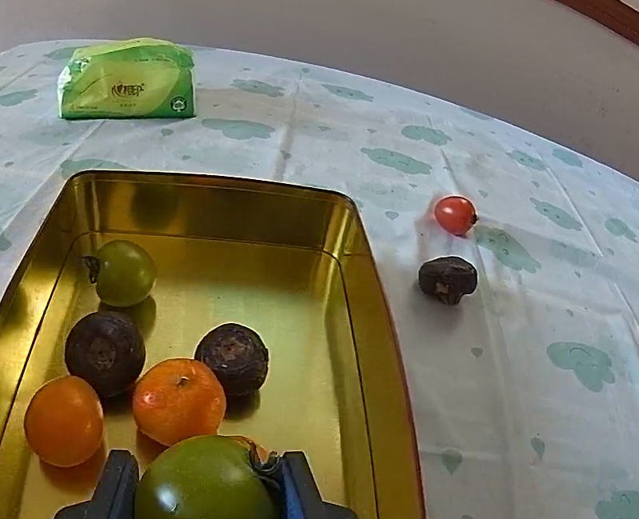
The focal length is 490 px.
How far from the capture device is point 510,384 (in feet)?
0.943

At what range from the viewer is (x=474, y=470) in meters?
0.233

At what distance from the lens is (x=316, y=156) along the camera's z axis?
17.93 inches

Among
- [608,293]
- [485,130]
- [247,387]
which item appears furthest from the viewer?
[485,130]

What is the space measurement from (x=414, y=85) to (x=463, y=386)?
0.753 meters

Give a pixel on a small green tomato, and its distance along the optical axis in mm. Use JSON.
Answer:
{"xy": [124, 273], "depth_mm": 246}

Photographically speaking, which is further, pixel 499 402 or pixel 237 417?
pixel 499 402

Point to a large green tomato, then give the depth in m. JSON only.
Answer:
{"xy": [204, 513], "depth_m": 0.091}

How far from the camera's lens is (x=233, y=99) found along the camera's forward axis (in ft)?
1.744

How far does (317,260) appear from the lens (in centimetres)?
32.9

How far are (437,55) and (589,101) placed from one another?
1.087 feet

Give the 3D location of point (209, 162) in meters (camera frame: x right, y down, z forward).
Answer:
(-0.091, -0.084, 0.408)

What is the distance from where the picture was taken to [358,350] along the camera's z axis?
0.882ft

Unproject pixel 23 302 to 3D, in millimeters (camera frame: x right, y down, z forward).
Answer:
(-140, 17, 204)

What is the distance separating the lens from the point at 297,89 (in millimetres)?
597

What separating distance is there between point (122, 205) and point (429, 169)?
31.8cm

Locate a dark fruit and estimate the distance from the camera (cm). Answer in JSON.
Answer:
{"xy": [448, 281], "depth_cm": 31.5}

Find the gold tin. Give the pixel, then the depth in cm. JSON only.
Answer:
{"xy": [380, 309], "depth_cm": 24.0}

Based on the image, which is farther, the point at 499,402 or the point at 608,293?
the point at 608,293

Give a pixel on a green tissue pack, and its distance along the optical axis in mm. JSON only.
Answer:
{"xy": [128, 81], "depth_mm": 433}

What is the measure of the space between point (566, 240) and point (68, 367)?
459mm

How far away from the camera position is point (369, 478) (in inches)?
8.47
